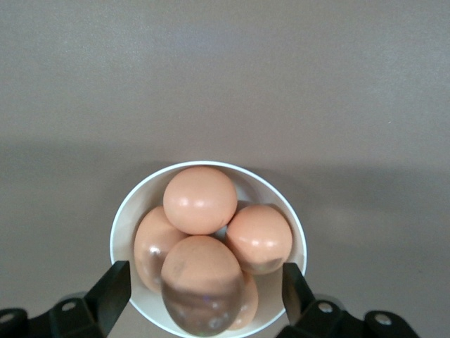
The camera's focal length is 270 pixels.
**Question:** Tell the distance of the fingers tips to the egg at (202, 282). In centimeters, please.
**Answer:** approx. 2.8 cm

